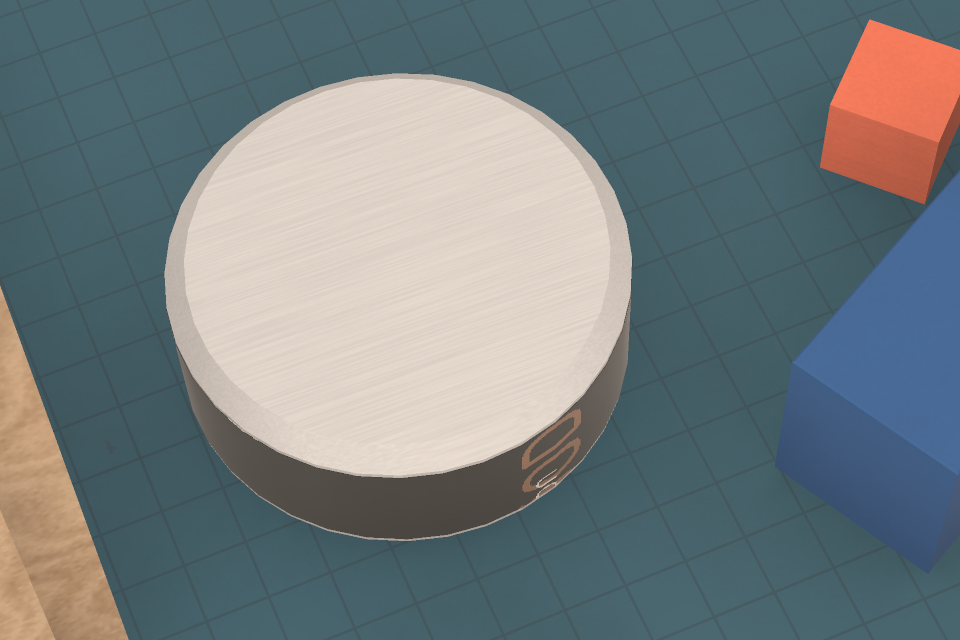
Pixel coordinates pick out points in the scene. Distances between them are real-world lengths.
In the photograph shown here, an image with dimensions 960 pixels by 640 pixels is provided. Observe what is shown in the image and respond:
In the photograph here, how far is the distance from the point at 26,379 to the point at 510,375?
0.11 m

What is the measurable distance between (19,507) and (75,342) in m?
0.11

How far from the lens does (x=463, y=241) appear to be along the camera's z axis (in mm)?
471

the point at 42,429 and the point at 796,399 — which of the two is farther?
the point at 796,399

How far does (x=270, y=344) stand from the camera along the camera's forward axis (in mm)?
461

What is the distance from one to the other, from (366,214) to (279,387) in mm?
38

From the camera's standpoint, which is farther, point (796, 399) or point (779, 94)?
point (779, 94)

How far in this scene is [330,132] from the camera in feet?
1.59

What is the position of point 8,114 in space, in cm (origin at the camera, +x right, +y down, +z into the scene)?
(-9.6, -4.2, 53.0)

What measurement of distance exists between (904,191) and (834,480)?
7.0 centimetres

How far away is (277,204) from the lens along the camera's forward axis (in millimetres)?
476

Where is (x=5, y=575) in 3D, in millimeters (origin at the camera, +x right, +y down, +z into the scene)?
(-71, 38, 393)

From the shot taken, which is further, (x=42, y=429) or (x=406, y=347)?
(x=406, y=347)

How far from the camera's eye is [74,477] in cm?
48.8

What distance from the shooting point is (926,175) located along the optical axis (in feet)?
1.66

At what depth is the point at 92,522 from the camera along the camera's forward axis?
1.587 ft

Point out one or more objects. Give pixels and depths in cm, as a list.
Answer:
- block (894, 112): 49.8 cm

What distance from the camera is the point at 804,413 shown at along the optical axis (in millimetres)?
461
